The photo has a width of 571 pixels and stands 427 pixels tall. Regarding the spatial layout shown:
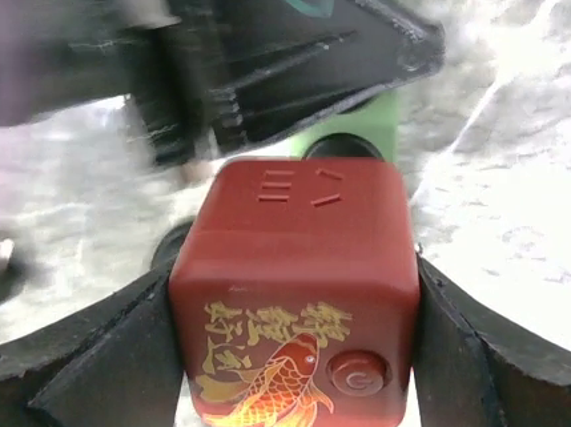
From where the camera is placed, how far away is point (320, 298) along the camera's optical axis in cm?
11.2

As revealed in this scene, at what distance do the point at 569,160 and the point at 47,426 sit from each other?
0.739 ft

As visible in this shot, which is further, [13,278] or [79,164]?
[13,278]

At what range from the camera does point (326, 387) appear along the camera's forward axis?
0.12m

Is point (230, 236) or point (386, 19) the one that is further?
point (386, 19)

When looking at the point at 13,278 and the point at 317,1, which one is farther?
the point at 13,278

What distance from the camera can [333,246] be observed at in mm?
118

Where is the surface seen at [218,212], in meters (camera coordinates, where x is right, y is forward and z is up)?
(-0.016, 0.131, 0.000)

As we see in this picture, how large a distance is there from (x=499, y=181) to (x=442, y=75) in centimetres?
5.7

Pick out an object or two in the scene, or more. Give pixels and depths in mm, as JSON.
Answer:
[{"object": "red cube plug", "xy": [297, 286], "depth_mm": 112}]

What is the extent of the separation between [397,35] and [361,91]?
22 millimetres

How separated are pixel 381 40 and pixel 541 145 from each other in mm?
99

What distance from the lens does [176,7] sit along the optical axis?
0.13 m

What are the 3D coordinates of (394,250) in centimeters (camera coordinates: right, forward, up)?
(2.5, 11.8, -0.8)

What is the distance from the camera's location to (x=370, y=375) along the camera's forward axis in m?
0.12

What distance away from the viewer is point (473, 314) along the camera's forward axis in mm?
96

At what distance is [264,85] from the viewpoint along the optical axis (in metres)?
0.17

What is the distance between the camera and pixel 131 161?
0.28m
